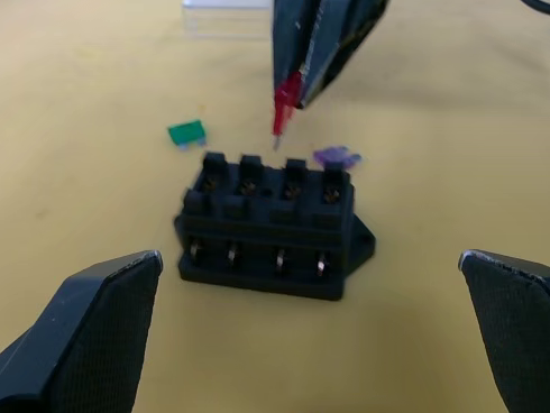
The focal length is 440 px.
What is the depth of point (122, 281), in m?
0.080
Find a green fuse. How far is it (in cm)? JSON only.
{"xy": [185, 135], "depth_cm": 23.3}
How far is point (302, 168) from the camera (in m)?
0.168
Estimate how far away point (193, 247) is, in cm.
16.7
